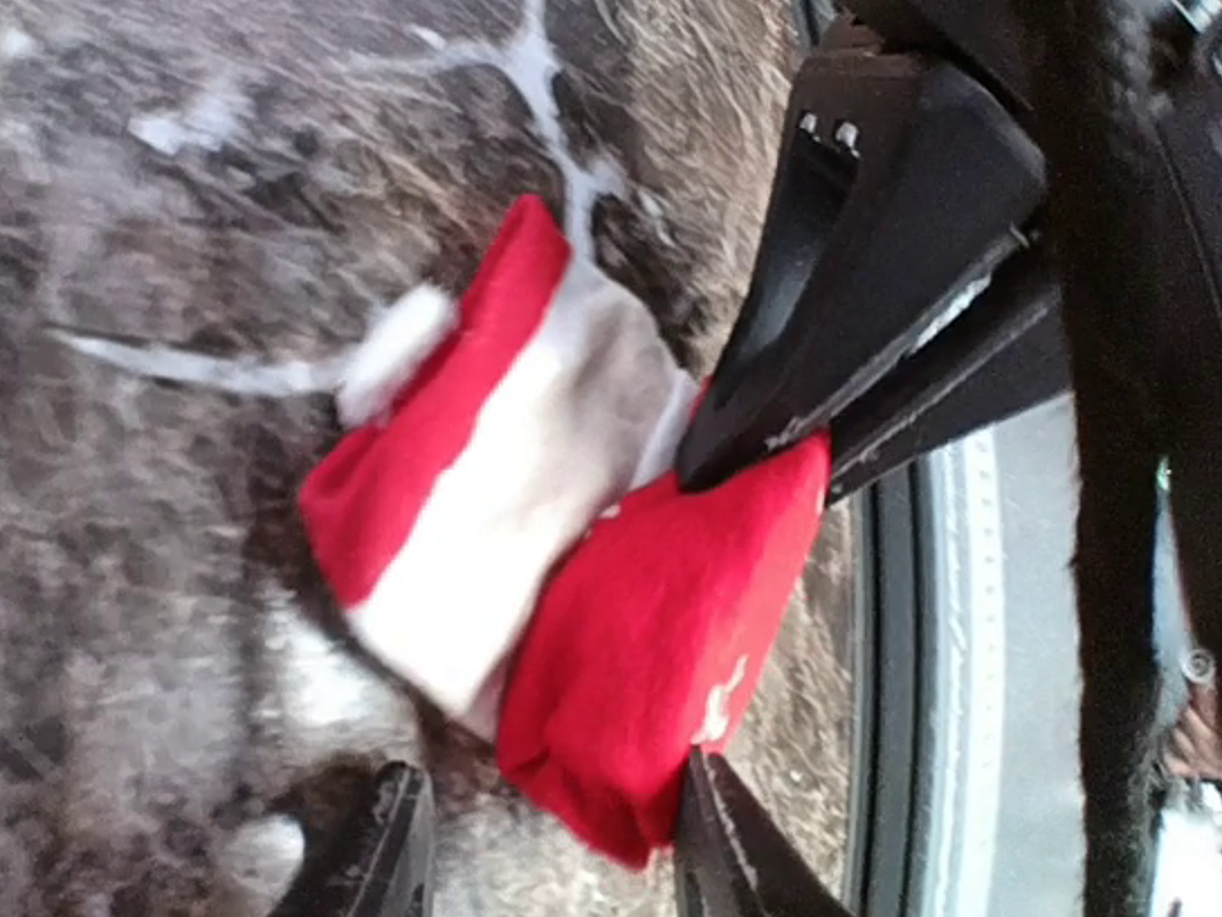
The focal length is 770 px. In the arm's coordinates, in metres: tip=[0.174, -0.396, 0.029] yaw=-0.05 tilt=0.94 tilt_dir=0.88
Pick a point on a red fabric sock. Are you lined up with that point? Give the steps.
Red fabric sock: at (650, 637)
Where the gripper would land if lowered vertically: (550, 784)
Error right in the picture ≈ 0.010 m
Error up in the picture ≈ 0.020 m
Picture right, in the arm's axes = (cos(yaw), sin(yaw)) = (cos(-0.05), sin(-0.05)) = (0.999, -0.050)
Picture up, in the arm's axes = (-sin(yaw), cos(yaw)) = (0.050, 0.999)
Move = error right × picture right + error up × picture up = 0.010 × (0.999, -0.050) + 0.020 × (0.050, 0.999) = (0.011, 0.019) m
Goal = tip + move = (0.174, -0.396) + (0.011, 0.019) = (0.185, -0.377) m
Distance to move = √(0.011² + 0.019²) = 0.022 m
Lined up (within 0.02 m)? 0.022 ≥ 0.02, so no
